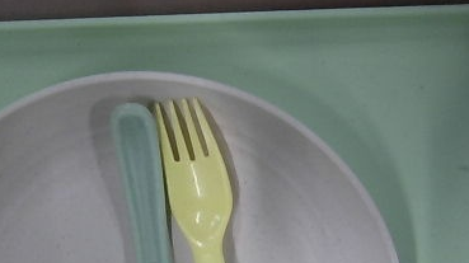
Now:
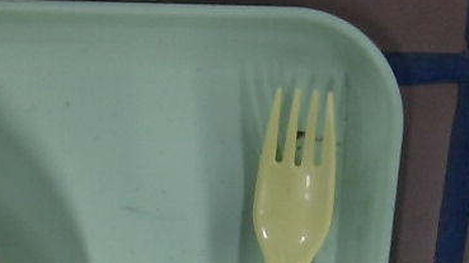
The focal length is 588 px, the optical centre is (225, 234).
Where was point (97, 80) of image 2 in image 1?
[444, 68]
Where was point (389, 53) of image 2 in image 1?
out of view
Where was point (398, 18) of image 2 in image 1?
out of view
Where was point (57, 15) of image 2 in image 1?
[421, 19]
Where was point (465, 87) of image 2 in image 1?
out of view
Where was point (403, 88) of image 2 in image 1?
out of view
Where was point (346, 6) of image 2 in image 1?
out of view
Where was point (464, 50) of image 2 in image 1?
out of view
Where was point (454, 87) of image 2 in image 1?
out of view
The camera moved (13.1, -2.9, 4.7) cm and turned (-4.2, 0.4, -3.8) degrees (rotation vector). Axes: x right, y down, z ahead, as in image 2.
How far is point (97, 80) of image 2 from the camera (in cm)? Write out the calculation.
Match in image 1: (444, 68)
Lens distortion: small
Without the rotation = (444, 68) rotated by (4.2, -0.4, 3.8) degrees = (456, 36)
Disparity in x = 456 - 97 = 359 px
Pixels from centre = 456 - 225 = 231 px
Depth = (focal length * move right - pixels from centre * move ahead) / disparity = (588 * 13.1 - 231 * 4.7) / 359 = (7702.8 - 1085.7) / 359 = 6617.1 / 359 = 18.4 cm
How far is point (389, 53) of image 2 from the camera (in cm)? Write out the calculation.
Match in image 1: out of view, so can't triangulate
Estimated depth ≈ 18.6 cm
